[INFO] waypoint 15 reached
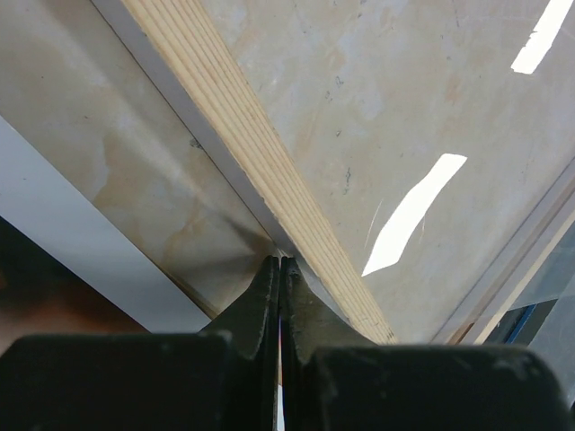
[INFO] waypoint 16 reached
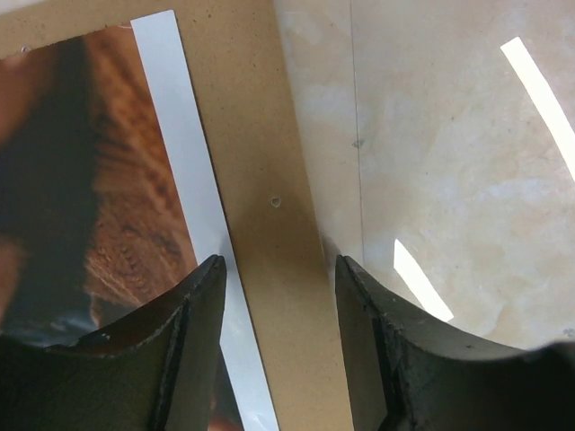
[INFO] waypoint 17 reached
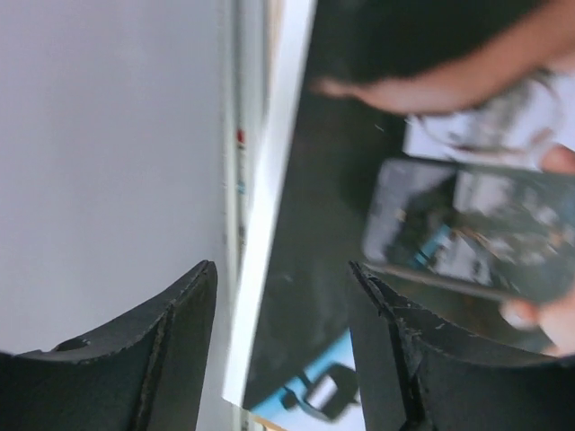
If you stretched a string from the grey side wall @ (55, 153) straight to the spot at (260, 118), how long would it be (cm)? 15.4 cm
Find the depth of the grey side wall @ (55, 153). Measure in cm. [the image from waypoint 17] 17.5 cm
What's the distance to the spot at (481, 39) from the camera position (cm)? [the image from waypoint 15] 18.5 cm
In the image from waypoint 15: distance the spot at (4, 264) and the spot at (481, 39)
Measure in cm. 20.9 cm
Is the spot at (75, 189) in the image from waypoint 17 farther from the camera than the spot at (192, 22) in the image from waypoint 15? Yes
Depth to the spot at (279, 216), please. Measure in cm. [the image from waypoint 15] 12.1 cm
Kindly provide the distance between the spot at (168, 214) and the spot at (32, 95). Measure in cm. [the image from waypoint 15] 4.7 cm
